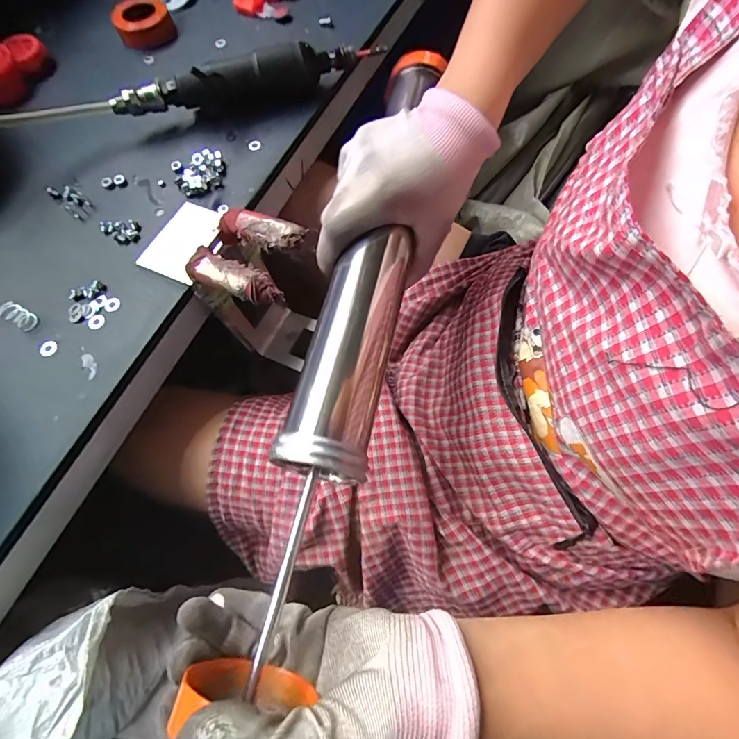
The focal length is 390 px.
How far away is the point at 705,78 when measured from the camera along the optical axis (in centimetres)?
16.3

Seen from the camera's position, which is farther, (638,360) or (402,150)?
(402,150)

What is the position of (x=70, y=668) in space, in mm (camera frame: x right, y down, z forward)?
(-197, 197, 257)

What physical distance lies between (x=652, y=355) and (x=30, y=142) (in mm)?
516

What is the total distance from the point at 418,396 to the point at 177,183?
0.301 m

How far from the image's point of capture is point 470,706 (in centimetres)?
16.8

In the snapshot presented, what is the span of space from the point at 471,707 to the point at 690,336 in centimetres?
17.7

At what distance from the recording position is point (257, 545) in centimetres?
40.1

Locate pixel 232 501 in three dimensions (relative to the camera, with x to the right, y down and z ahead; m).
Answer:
(-0.122, 0.117, 0.346)

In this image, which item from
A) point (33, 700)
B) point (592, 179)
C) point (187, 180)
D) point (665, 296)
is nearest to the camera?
point (665, 296)

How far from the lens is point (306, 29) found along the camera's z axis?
452 millimetres

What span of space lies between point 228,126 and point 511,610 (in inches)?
20.32

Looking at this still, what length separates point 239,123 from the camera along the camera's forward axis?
38.7 cm

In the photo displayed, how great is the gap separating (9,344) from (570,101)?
2.929ft

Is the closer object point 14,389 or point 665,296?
point 665,296

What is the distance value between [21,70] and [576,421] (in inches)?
26.43

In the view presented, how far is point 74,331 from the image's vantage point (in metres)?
0.315

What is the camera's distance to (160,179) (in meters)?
0.372

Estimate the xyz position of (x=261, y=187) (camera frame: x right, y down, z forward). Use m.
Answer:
(-0.102, -0.172, 0.369)

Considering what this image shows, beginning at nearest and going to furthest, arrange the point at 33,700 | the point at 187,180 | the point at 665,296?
the point at 665,296 < the point at 33,700 < the point at 187,180

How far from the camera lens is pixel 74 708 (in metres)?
0.240

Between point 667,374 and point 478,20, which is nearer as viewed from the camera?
point 667,374

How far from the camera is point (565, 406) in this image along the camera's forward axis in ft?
0.754
